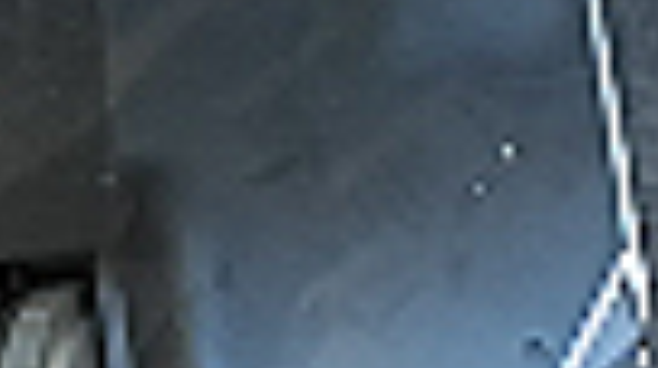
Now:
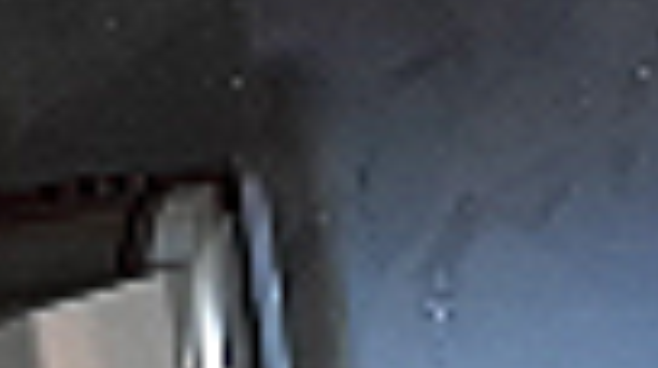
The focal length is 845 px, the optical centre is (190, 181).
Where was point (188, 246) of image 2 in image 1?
[35, 361]
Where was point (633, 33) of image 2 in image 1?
[470, 150]
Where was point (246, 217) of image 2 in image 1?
[101, 321]
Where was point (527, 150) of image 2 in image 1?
[372, 256]
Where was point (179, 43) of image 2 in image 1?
[55, 137]
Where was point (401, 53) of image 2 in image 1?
[258, 159]
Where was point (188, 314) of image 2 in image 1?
out of view
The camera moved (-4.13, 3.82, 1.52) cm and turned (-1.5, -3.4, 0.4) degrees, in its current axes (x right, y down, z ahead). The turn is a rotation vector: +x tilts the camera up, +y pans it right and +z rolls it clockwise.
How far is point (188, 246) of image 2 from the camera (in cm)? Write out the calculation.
In image 1: (35, 361)
Lens distortion: small
Corrected for the turn = (35, 361) rotated by (1.5, 3.4, -0.4) degrees = (88, 337)
Shift in x = 88 - 188 = -100 px
Pixels from centre = 88 - 190 = -102 px
Depth = (focal length * move right - pixels from centre * move ahead) / shift = (845 * (-4.13) - (-102) * 1.52) / (-100) = (-3489.85 - (-155.04)) / (-100) = -3334.81 / (-100) = 33.3 cm
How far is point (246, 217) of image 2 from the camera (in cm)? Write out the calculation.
In image 1: (101, 321)
Lens distortion: small
Corrected for the turn = (101, 321) rotated by (1.5, 3.4, -0.4) degrees = (153, 298)
Shift in x = 153 - 246 = -93 px
Pixels from centre = 153 - 190 = -37 px
Depth = (focal length * move right - pixels from centre * move ahead) / shift = (845 * (-4.13) - (-37) * 1.52) / (-93) = (-3489.85 - (-56.24)) / (-93) = -3433.61 / (-93) = 36.9 cm
